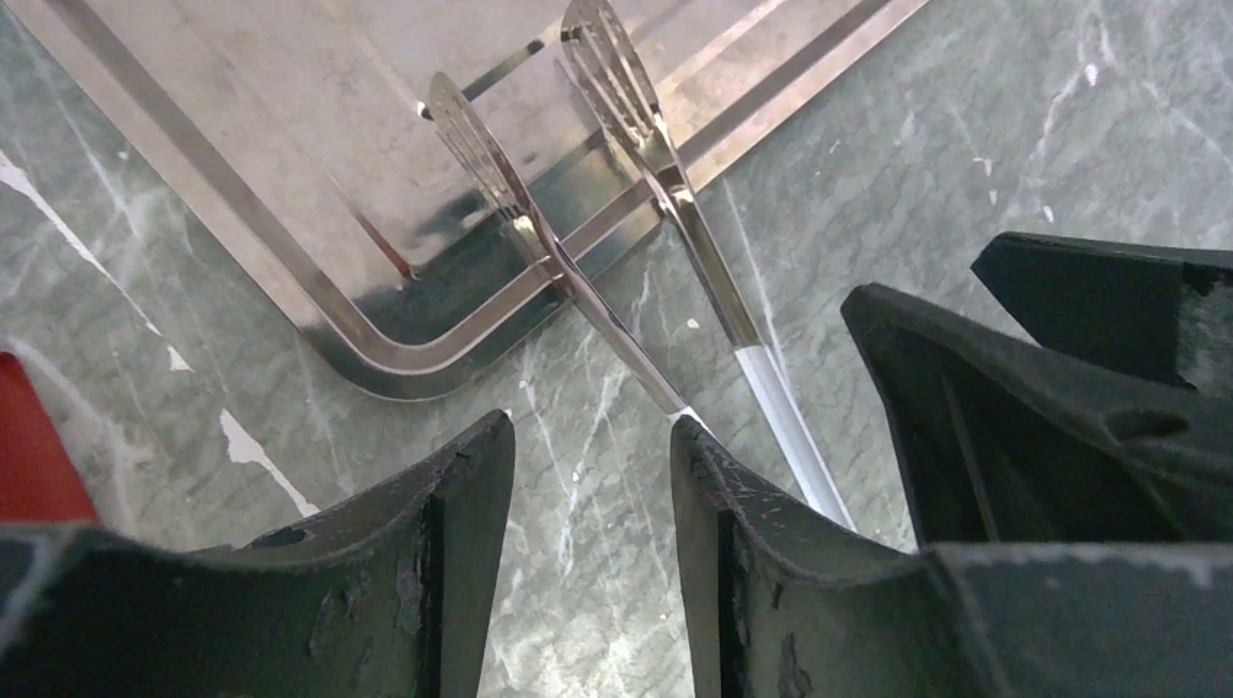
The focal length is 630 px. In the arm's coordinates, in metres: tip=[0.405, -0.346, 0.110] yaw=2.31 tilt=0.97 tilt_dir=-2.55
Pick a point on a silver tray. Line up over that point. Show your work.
Silver tray: at (259, 93)
Going straight down, the gripper lands at: (546, 412)
Offset right in the picture ≈ -0.109 m
Offset up in the picture ≈ 0.116 m
Picture right, in the arm's axes = (cos(yaw), sin(yaw)) = (cos(2.31), sin(2.31)) = (-0.674, 0.739)
Picture up, in the arm's axes = (-sin(yaw), cos(yaw)) = (-0.739, -0.674)
Move = offset right * picture right + offset up * picture up = -0.109 * (-0.674, 0.739) + 0.116 * (-0.739, -0.674) = (-0.012, -0.159) m
Goal = tip + move = (0.405, -0.346) + (-0.012, -0.159) = (0.393, -0.505) m
Length of the move = sqrt((-0.012)^2 + (-0.159)^2) = 0.159 m
Lined up before moving (within 0.02 m)? 0.159 >= 0.02, so no
